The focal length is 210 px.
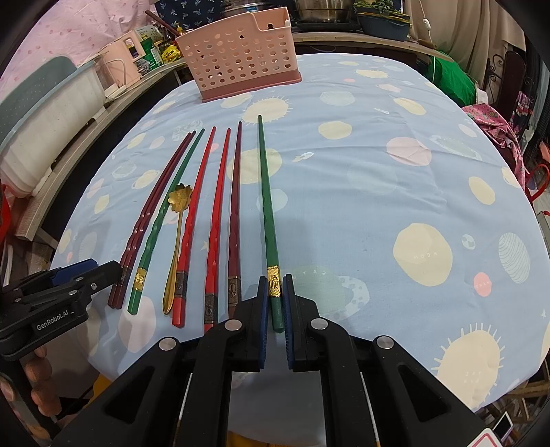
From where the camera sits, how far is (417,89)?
9.47 inches

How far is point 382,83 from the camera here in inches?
10.11

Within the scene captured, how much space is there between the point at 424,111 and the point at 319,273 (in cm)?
26.6

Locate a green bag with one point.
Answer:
(450, 79)

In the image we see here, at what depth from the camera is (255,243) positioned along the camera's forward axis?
0.489 feet

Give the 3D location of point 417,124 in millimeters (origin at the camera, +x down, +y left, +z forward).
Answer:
(-126, -167, 187)

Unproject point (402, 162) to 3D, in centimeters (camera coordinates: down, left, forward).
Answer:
(-6.1, -11.2, 16.0)

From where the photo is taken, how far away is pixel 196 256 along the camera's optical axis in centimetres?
15.2

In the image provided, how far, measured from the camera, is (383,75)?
0.923 feet

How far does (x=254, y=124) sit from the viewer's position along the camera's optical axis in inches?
9.27

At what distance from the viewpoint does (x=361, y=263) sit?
0.126 m

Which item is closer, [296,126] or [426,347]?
[426,347]

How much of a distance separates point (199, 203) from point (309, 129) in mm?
135

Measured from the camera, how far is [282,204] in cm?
16.2

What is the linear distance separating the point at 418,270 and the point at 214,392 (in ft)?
0.427

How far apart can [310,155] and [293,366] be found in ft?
0.562

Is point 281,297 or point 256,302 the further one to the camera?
point 281,297

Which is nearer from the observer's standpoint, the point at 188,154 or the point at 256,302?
the point at 256,302
